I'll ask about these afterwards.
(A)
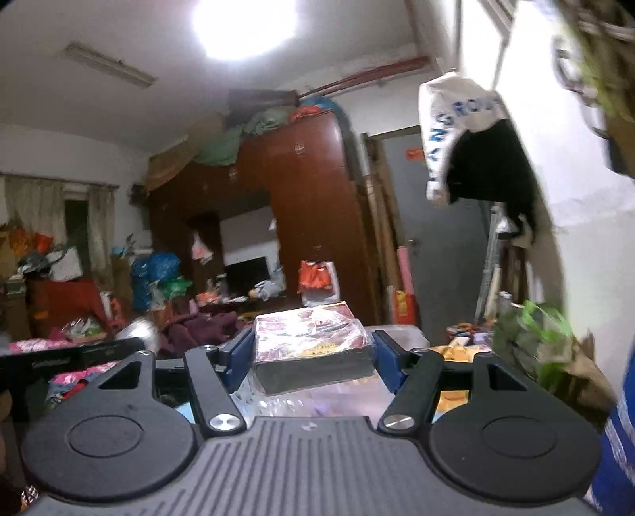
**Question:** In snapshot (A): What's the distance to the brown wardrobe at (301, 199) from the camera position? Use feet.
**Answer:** 9 feet

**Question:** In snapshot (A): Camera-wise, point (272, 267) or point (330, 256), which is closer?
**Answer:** point (330, 256)

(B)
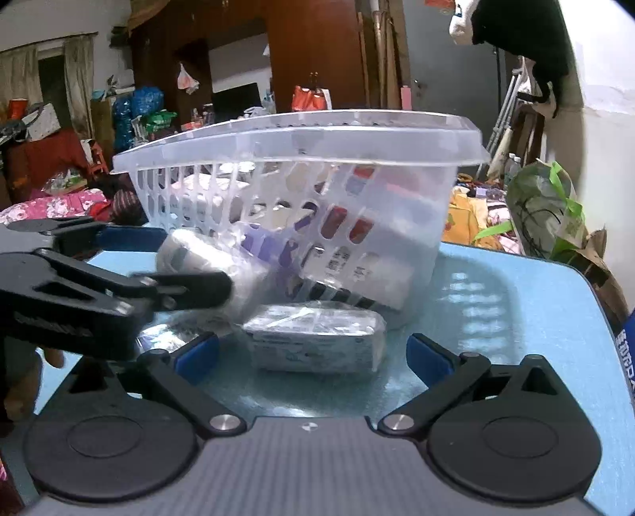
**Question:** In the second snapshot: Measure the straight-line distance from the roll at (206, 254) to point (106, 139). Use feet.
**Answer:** 12 feet

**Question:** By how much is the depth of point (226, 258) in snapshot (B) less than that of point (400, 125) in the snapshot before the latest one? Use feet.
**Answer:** 8 feet

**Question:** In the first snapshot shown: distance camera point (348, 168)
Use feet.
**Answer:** 8 feet

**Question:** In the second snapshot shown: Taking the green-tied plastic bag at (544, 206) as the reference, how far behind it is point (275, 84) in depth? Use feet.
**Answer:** 5 feet

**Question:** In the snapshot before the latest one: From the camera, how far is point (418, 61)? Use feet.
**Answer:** 8 feet

